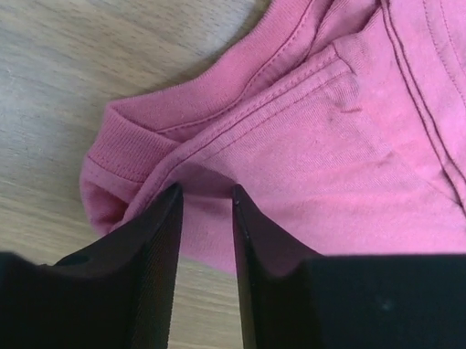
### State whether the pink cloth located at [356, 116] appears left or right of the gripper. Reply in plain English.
The answer is right.

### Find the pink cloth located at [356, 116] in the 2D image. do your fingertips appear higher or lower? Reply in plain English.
The fingertips are lower in the 2D image.

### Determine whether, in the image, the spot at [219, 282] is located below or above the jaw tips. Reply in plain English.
In the image, the spot at [219, 282] is below the jaw tips.

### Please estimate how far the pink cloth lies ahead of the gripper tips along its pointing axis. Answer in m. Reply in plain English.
Around 0.025 meters forward.

